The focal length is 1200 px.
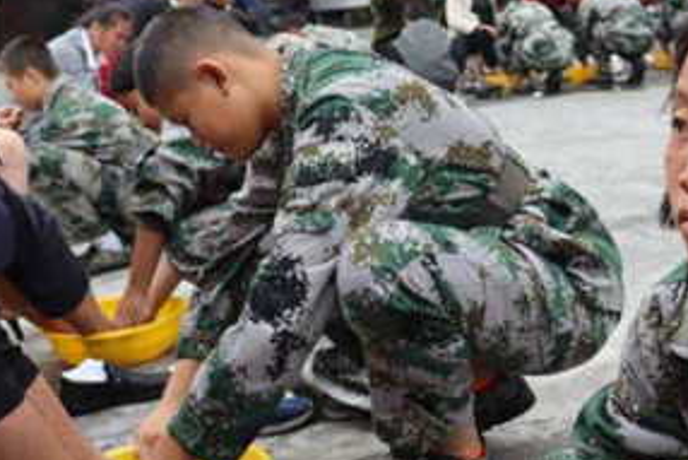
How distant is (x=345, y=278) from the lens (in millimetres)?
2081

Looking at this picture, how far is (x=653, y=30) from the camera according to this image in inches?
371

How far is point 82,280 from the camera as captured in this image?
130 inches

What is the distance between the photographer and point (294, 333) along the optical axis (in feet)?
6.76

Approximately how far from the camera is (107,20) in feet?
18.6

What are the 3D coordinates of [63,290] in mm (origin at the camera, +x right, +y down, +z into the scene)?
(-734, 158, 3228)

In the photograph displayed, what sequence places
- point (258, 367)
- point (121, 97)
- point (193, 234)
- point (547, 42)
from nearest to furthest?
point (258, 367) < point (193, 234) < point (121, 97) < point (547, 42)

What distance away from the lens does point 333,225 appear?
6.99 feet

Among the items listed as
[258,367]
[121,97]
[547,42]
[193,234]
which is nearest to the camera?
[258,367]

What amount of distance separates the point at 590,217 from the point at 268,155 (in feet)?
2.23

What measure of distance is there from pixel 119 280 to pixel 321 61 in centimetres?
236

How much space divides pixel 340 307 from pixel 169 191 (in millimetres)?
1355

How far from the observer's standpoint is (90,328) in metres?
3.39

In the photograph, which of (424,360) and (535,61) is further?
(535,61)

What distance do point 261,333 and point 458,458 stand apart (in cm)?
48

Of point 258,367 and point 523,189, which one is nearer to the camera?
point 258,367

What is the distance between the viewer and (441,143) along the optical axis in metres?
2.32

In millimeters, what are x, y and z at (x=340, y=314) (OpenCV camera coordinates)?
(-6, 155, 2223)

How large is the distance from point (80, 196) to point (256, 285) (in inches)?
98.1

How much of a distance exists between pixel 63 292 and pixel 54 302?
0.12ft

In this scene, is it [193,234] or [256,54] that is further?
[193,234]

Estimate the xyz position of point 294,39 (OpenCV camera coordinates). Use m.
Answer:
(-0.11, -0.43, 2.73)

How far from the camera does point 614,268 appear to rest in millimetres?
2400
